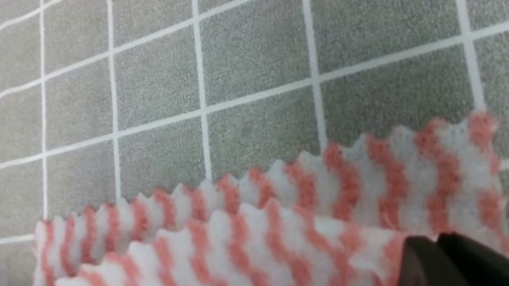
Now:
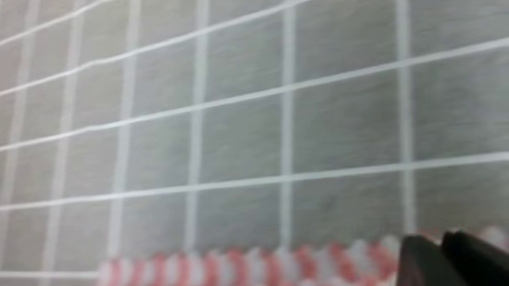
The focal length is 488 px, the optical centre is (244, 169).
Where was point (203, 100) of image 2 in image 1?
[117, 43]
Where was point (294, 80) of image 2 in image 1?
[202, 9]
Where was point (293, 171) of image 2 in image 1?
[210, 103]
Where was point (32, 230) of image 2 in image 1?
out of view
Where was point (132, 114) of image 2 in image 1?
[49, 70]
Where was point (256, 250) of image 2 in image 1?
[180, 187]
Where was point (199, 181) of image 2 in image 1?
[121, 127]
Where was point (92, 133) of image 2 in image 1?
[12, 96]
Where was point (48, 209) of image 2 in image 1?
out of view
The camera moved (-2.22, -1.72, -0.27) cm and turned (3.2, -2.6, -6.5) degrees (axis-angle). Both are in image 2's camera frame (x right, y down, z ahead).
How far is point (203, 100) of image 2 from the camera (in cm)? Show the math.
In image 1: (117, 43)
Lens distortion: small
Without the rotation = (117, 43) rotated by (-3.2, 2.6, 6.5) degrees = (155, 61)
Shift in x = 155 - 203 = -48 px
Pixels from centre = 155 - 244 = -89 px
Depth = (focal length × move right - pixels from centre × move ahead) / shift = (488 × (-2.22) - (-89) × (-0.27)) / (-48) = (-1083.36 - 24.03) / (-48) = -1107.39 / (-48) = 23.1 cm
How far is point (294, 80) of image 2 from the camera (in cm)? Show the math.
In image 1: (202, 9)
Lens distortion: small
Without the rotation = (202, 9) rotated by (-3.2, 2.6, 6.5) degrees = (241, 37)
Shift in x = 241 - 294 = -53 px
Pixels from centre = 241 - 244 = -3 px
Depth = (focal length × move right - pixels from centre × move ahead) / shift = (488 × (-2.22) - (-3) × (-0.27)) / (-53) = (-1083.36 - 0.81) / (-53) = -1084.17 / (-53) = 20.5 cm
